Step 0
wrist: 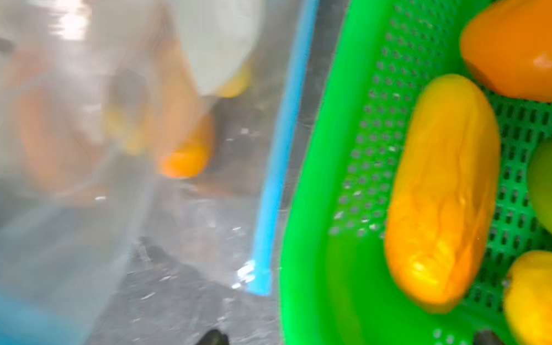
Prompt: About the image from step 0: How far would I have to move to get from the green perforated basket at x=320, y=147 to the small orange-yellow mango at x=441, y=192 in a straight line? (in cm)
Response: 6.6cm

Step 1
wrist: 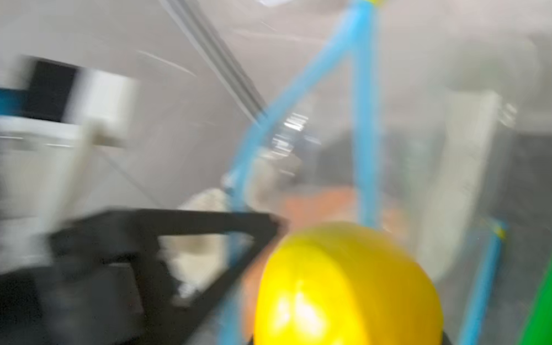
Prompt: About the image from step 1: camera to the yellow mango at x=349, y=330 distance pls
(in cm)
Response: 6.6cm

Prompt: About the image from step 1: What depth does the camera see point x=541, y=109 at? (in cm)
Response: 42.8cm

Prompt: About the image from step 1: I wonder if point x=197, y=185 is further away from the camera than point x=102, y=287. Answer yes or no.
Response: Yes

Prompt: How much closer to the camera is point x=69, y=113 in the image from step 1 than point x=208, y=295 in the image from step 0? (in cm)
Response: 12.7cm

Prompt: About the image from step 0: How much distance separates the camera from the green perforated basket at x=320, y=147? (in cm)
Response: 17.4cm

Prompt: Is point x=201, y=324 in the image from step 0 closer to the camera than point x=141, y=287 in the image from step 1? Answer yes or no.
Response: No

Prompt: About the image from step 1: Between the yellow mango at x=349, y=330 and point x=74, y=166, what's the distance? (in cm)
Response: 17.1cm

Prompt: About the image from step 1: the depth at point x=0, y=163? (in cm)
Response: 19.1cm

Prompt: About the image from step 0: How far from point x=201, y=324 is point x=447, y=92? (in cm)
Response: 25.3cm

